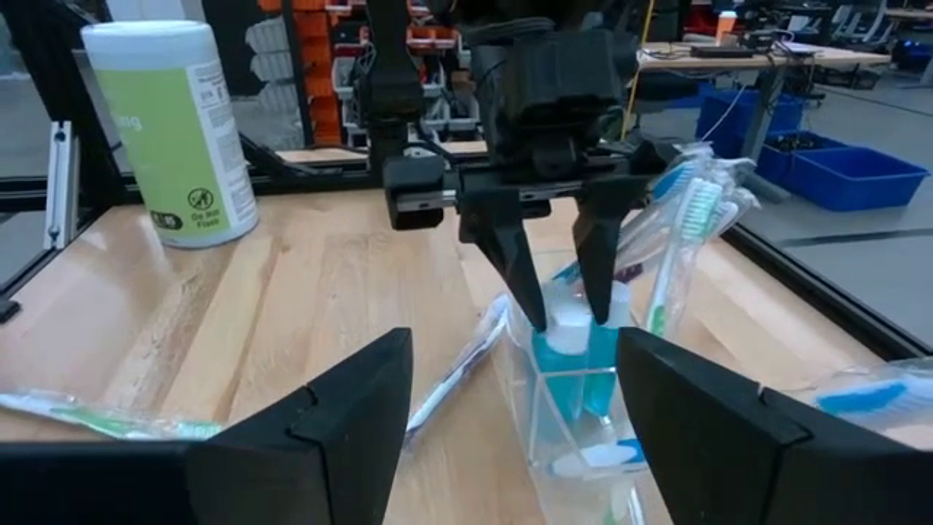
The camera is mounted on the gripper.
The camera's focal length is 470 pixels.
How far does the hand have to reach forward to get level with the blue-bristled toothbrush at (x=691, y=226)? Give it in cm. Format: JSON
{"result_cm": 12.8}
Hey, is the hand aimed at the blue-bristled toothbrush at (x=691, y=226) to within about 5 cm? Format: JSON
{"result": false}
